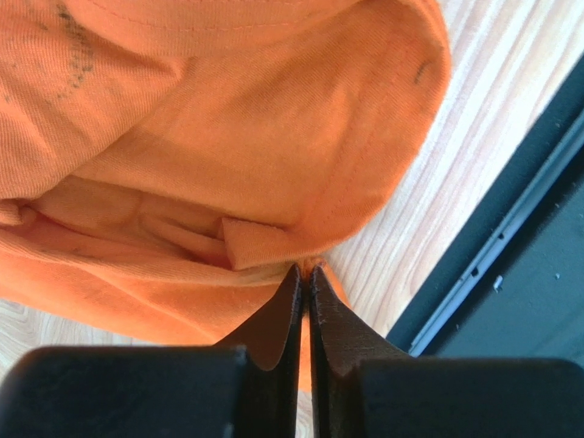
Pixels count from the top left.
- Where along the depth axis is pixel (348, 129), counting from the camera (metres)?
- ~0.122 metres
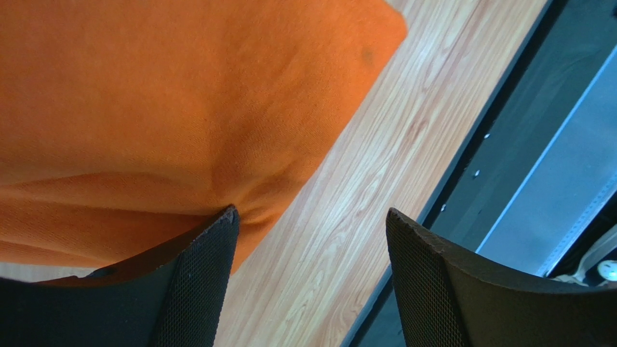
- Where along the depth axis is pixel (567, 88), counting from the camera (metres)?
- ~0.284 metres
